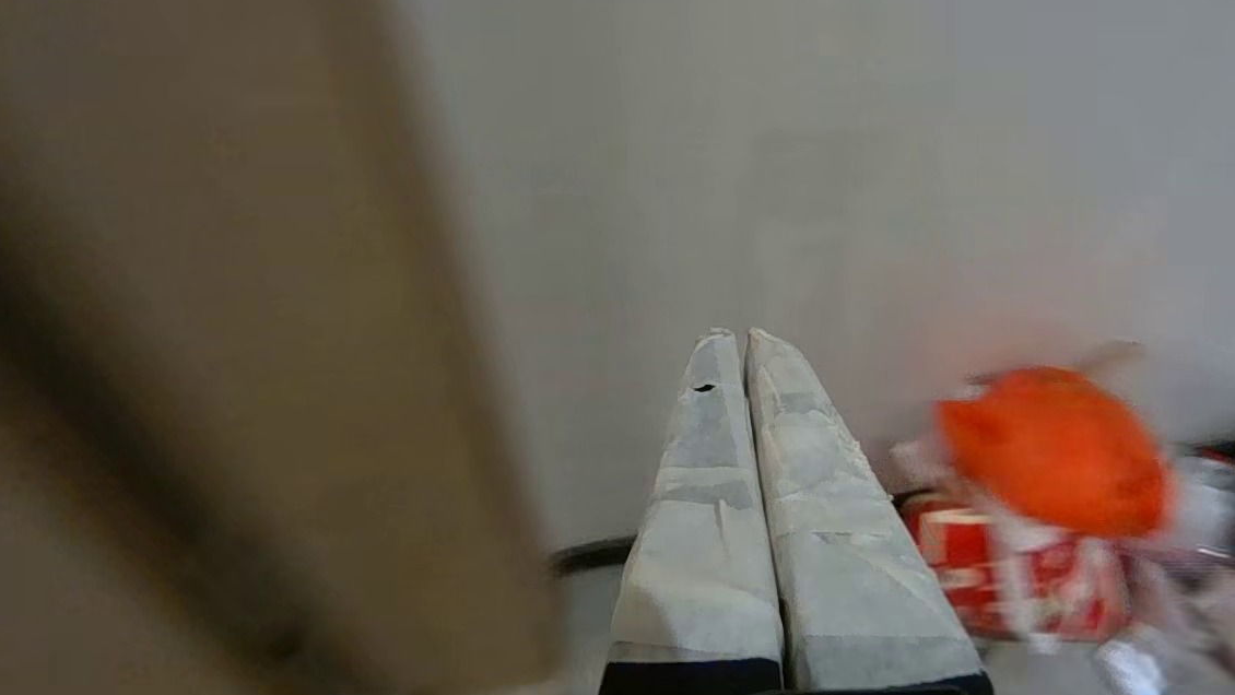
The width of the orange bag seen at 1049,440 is 230 mm.
